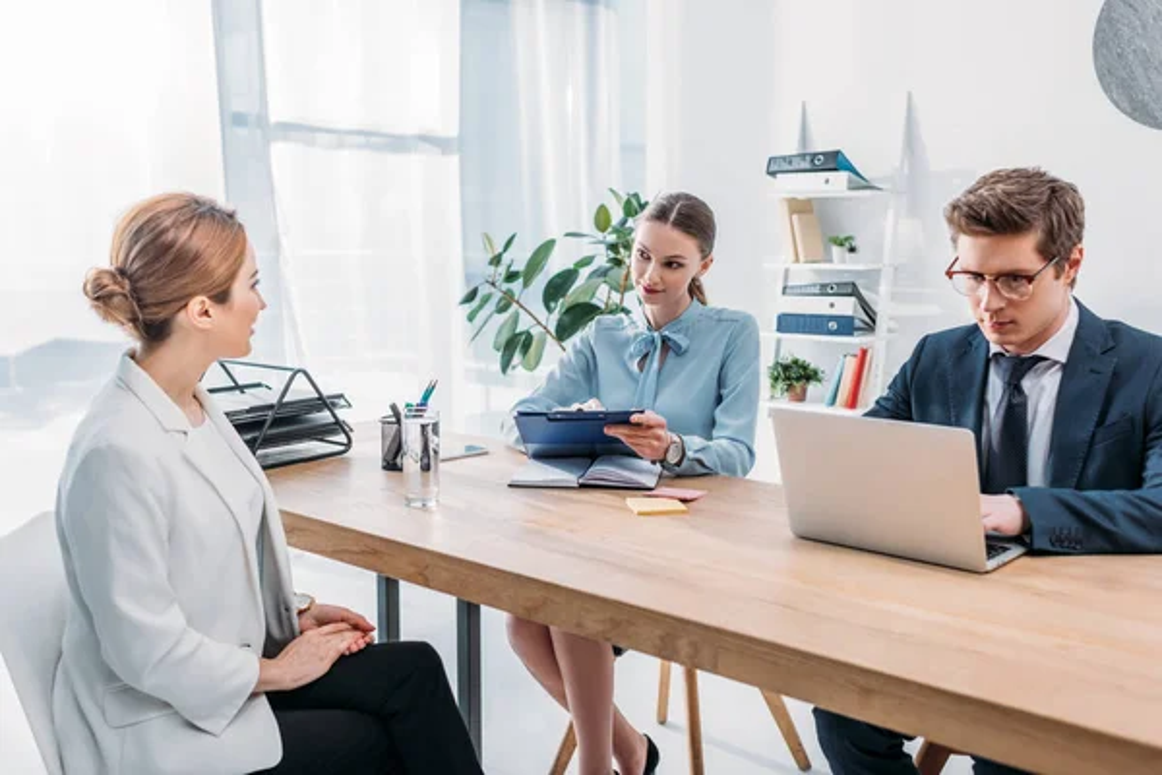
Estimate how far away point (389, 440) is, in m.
2.031
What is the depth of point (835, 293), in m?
3.896
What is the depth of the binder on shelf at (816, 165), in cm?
382.0
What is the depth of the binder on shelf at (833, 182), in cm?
381.6
